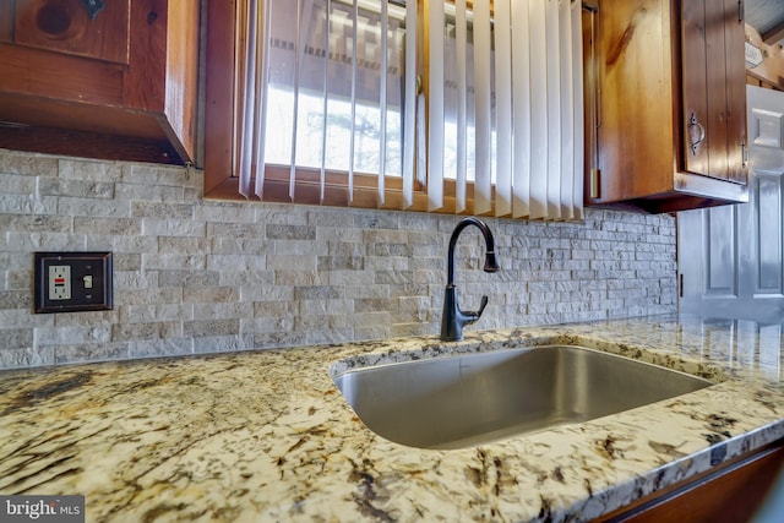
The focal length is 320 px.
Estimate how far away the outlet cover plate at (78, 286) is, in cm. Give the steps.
Opposite edges: (33, 282), (113, 282)
Physical size ≈ 16.6 cm
Apparent size = 113 - 33 = 80 px
Depth = focal length * physical size / apparent size = 320 * 16.6 / 80 = 66.4 cm
